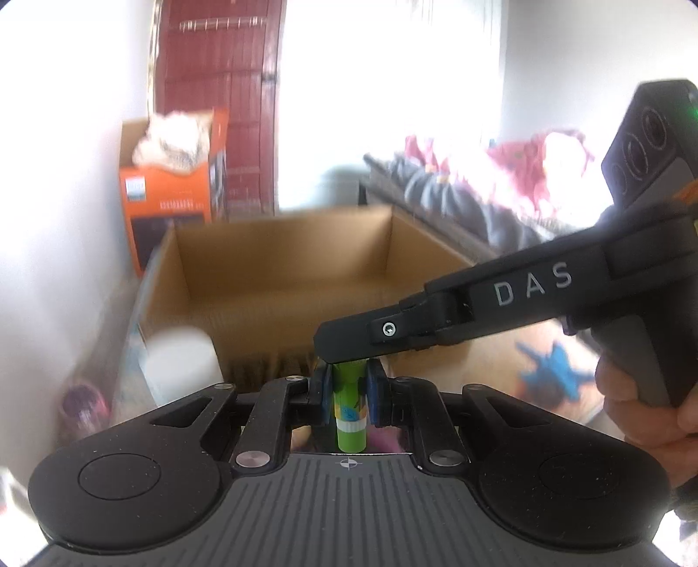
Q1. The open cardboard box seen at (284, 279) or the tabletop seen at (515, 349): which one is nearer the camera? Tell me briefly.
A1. The tabletop is nearer the lens.

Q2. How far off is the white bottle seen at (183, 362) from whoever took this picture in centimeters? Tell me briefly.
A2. I'd estimate 17.2 centimetres.

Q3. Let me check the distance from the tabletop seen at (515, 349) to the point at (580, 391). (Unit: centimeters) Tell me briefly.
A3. Roughly 10.3 centimetres in a straight line.

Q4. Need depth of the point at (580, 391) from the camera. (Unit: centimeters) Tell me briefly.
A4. Depth: 30.1 centimetres.

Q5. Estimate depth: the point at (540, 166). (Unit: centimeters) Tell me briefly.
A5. The depth is 77.2 centimetres.

